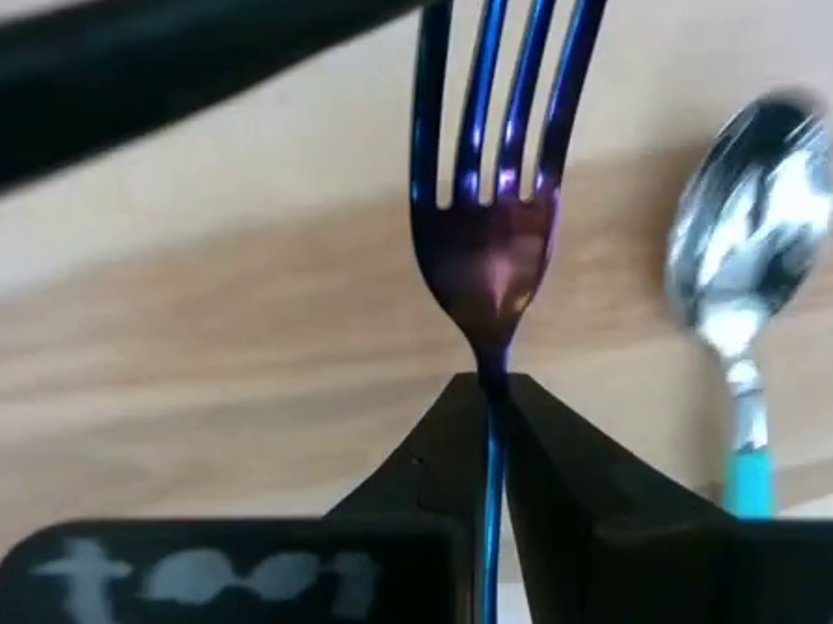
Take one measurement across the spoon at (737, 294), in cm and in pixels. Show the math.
True span: about 3.1 cm
Edges: (663, 279), (786, 305)
Apparent span = sqrt((786 - 663)^2 + (305 - 279)^2) = 126 px
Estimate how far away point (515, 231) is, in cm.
10.4
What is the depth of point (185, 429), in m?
0.145
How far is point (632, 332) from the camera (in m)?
0.156
